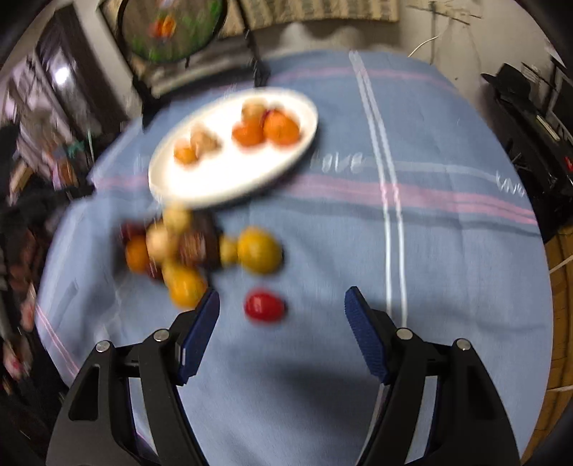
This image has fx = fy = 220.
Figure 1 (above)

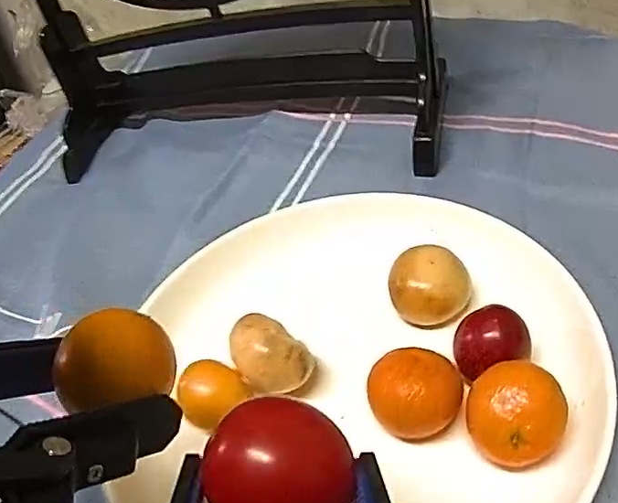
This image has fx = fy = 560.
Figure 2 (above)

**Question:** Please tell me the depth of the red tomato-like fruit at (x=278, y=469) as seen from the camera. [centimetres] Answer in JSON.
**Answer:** {"value_cm": 9.7}

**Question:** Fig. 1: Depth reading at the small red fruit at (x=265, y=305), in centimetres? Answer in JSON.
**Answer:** {"value_cm": 16.3}

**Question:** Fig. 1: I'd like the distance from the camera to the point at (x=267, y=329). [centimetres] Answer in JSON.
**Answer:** {"value_cm": 17.4}

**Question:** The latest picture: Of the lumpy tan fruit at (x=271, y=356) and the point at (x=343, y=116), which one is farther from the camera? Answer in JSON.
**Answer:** {"value": "point at (x=343, y=116)"}

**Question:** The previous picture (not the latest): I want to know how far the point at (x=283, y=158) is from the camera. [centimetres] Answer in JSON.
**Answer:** {"value_cm": 26.3}

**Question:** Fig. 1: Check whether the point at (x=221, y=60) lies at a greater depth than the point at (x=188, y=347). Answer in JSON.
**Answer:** {"value": true}

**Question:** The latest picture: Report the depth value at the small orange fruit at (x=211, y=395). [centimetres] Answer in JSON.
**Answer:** {"value_cm": 26.2}

